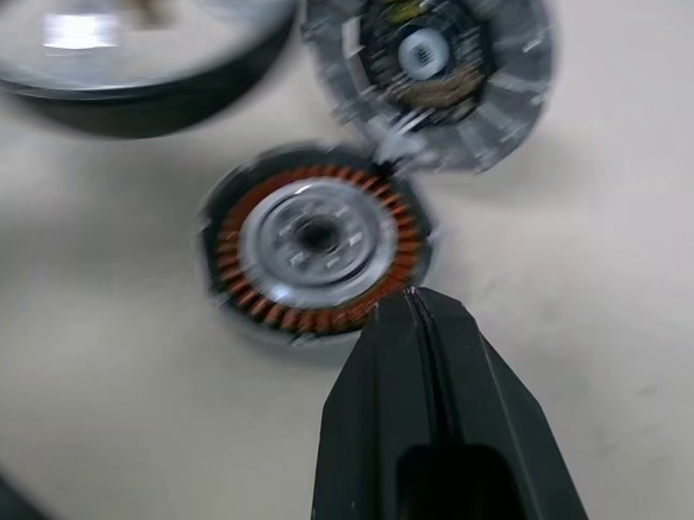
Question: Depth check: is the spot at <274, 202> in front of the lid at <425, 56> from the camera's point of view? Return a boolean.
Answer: false

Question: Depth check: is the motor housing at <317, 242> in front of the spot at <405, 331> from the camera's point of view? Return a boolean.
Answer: false

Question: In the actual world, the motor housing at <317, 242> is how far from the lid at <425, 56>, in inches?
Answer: roughly 3.0 inches

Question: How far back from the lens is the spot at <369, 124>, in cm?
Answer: roughly 18.6 centimetres

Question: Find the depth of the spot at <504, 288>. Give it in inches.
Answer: roughly 7.5 inches

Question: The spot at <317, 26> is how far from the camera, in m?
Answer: roughly 0.169 metres

